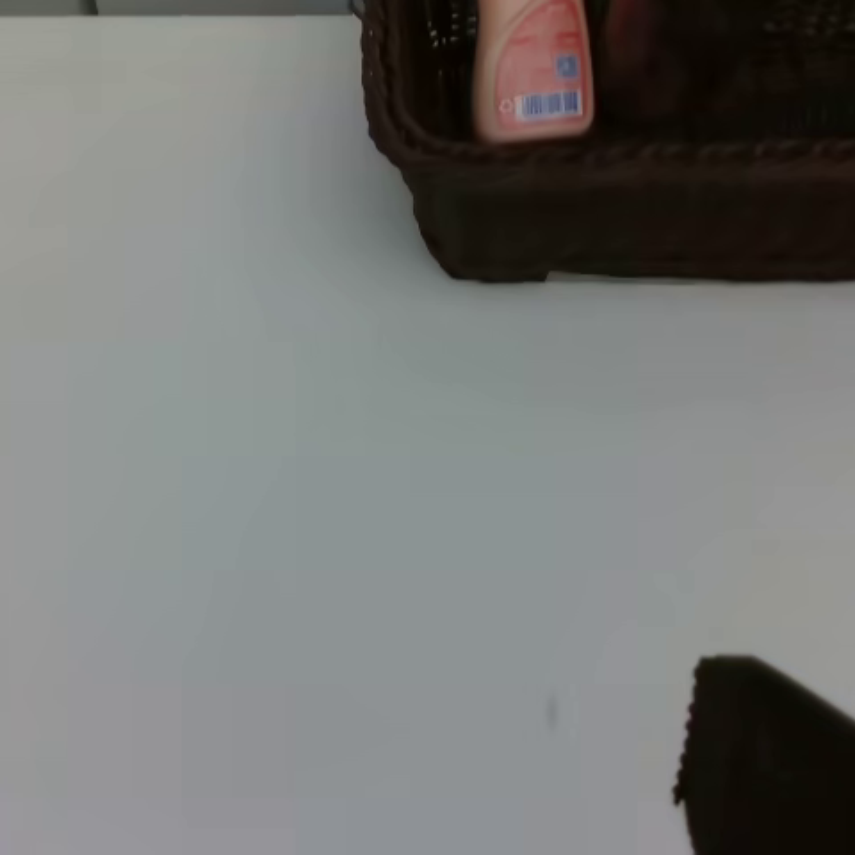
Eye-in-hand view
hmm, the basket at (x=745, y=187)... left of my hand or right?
right

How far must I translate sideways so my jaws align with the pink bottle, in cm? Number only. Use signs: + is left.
-10.1

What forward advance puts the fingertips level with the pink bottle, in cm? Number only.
40.6

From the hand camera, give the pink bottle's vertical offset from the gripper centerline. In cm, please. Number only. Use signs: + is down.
-3.6

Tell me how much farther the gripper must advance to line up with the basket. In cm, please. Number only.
31.0

